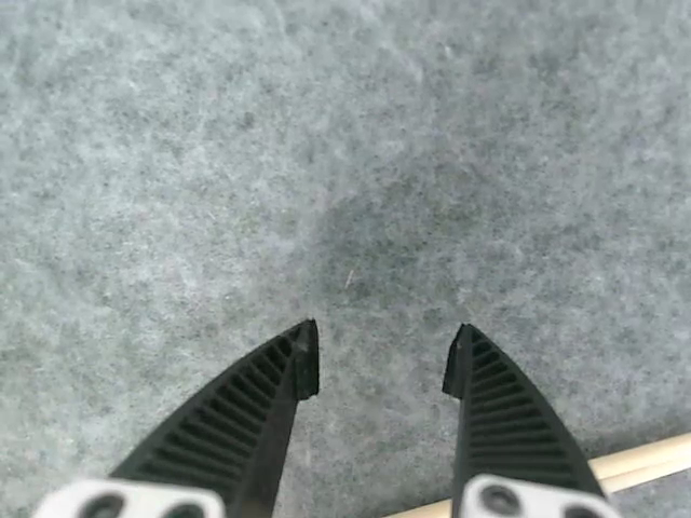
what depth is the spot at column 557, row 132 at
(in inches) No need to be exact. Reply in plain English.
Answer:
Seen from the camera, the spot at column 557, row 132 lies at a depth of 6 inches.
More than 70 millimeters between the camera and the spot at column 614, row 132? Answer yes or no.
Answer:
Yes.
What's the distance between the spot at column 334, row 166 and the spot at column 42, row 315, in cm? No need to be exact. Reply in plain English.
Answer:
From the spot at column 334, row 166 to the spot at column 42, row 315 it is 10 centimeters.
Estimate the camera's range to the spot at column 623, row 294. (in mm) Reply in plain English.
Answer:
From where the picture was taken, the spot at column 623, row 294 is about 145 millimeters away.
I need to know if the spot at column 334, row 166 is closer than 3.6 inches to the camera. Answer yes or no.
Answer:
No.
